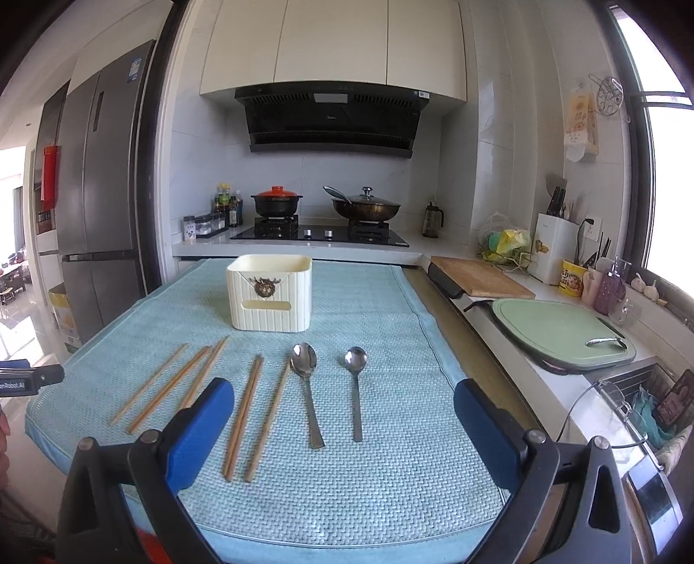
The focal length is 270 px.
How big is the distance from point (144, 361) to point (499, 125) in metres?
1.419

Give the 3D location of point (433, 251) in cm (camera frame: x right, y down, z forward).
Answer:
(36.4, -19.3, 101.3)

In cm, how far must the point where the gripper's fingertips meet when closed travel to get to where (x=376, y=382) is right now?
28.6

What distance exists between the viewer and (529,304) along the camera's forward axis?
526 millimetres

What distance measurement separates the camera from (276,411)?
33.0cm

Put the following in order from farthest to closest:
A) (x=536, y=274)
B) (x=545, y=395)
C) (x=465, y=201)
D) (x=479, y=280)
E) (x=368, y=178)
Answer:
(x=368, y=178) > (x=465, y=201) > (x=536, y=274) > (x=479, y=280) > (x=545, y=395)

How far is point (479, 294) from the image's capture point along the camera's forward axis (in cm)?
56.9

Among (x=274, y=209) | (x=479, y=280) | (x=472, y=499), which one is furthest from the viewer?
(x=274, y=209)

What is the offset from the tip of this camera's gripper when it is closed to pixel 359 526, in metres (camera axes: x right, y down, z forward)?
(0.015, 0.181, 0.057)

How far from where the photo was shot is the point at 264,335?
0.503 m

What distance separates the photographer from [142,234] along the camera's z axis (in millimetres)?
862

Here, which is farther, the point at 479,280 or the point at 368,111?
the point at 368,111

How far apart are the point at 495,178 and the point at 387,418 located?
107.1 centimetres

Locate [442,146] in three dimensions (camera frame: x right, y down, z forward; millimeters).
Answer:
(567, -875, 1259)

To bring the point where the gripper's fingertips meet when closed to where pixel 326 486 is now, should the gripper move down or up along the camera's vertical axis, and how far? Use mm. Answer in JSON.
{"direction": "down", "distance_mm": 159}

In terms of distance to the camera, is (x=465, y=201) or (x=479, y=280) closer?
(x=479, y=280)

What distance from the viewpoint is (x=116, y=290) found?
38.29 inches

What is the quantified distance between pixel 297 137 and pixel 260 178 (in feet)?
1.091

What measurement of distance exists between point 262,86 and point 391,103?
611 mm

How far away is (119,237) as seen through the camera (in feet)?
2.859

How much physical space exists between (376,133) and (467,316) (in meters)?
1.082

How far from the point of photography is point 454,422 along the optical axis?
1.048ft

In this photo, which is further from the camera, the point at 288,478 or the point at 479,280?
the point at 479,280

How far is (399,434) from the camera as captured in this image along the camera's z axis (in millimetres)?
304

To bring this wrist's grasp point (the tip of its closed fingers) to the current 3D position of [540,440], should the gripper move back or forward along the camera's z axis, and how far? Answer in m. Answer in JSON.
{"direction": "back", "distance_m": 0.070}

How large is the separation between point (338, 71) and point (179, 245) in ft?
3.370

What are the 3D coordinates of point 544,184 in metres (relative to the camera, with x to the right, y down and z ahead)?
(0.794, -0.455, 0.752)
